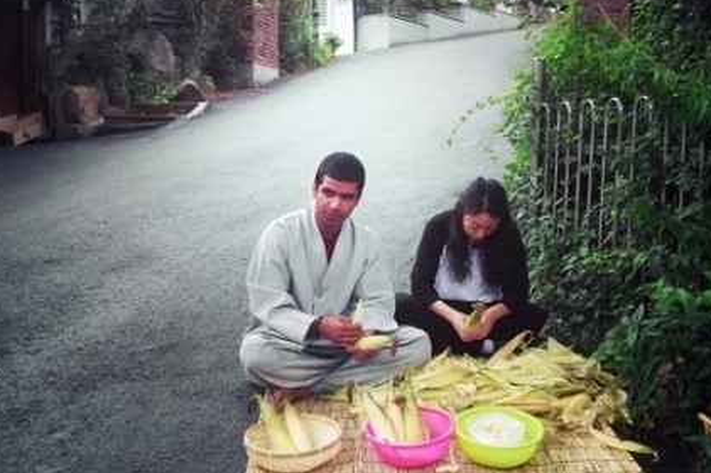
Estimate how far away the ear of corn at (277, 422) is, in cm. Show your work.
Endpoints: (263, 396), (285, 454)
Actual size ≈ 30.3 cm
Size in pixels = sqrt((285 - 263)^2 + (454 - 396)^2) = 62 px
Focal length ≈ 710 px
Distance = focal length * actual size / size in pixels = 710 * 30.3 / 62 = 347.0 cm
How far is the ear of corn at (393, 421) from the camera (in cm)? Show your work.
Endpoints: (393, 393), (399, 442)
Actual size ≈ 25.6 cm
Size in pixels = sqrt((399 - 393)^2 + (442 - 393)^2) = 49 px
Distance = focal length * actual size / size in pixels = 710 * 25.6 / 49 = 370.9 cm
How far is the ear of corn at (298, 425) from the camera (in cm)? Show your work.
Endpoints: (287, 402), (304, 452)
Actual size ≈ 26.4 cm
Size in pixels = sqrt((304 - 287)^2 + (452 - 402)^2) = 53 px
Distance = focal length * actual size / size in pixels = 710 * 26.4 / 53 = 353.7 cm
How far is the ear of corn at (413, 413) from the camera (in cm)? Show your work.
Endpoints: (407, 375), (415, 443)
Actual size ≈ 34.5 cm
Size in pixels = sqrt((415 - 407)^2 + (443 - 375)^2) = 68 px
Distance = focal length * actual size / size in pixels = 710 * 34.5 / 68 = 360.2 cm
